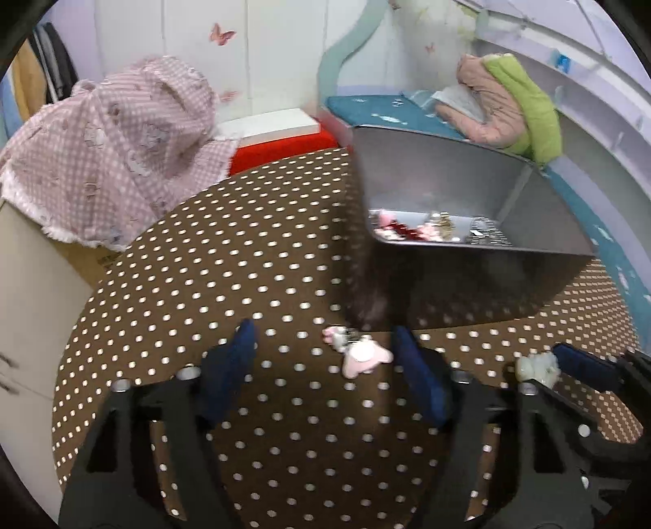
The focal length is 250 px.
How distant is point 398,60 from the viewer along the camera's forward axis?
42.72 inches

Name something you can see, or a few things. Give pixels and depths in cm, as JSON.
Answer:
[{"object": "small pink charm", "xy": [364, 356], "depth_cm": 11.0}]

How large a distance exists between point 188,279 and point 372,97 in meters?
1.508

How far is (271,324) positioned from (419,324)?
0.076m

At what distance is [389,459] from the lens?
0.084 metres

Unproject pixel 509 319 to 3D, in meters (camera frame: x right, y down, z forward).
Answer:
(0.115, 0.036, 0.122)

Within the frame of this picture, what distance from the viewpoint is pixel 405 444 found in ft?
0.290

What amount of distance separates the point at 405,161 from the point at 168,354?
17.8 centimetres

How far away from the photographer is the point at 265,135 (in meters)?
0.969

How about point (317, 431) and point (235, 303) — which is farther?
point (235, 303)

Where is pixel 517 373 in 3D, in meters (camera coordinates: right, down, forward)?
(0.105, 0.061, 0.096)

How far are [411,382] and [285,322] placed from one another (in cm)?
7.0

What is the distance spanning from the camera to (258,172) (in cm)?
21.1

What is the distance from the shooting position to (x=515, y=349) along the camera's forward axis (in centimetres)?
11.4

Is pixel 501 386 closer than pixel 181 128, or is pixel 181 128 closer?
pixel 501 386

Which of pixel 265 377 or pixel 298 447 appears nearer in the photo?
pixel 298 447

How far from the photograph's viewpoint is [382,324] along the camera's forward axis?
0.379 ft

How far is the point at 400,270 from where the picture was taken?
0.081 m
